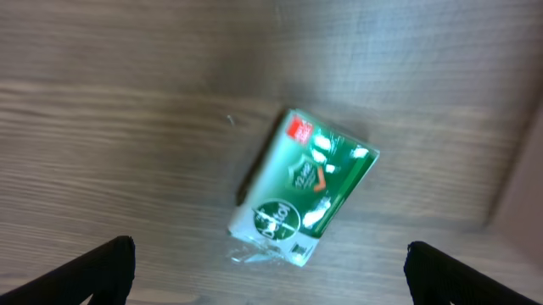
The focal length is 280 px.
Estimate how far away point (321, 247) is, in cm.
19.8
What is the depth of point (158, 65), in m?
0.17
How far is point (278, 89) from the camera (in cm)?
16.7
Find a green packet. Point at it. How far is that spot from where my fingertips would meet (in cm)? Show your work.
Where the fingertips would meet: at (269, 250), depth ≈ 9.5 cm
Green packet: at (316, 164), depth ≈ 15.1 cm
Forward = object depth - fingertip depth = 15.1 - 9.5 = 5.6 cm
Right of the fingertips ≈ 2.5 cm
Down from the fingertips ≈ -2.7 cm
Total distance = sqrt(forward^2 + right^2 + down^2) = sqrt(5.6^2 + 2.5^2 + (-2.7)^2) = 6.7 cm
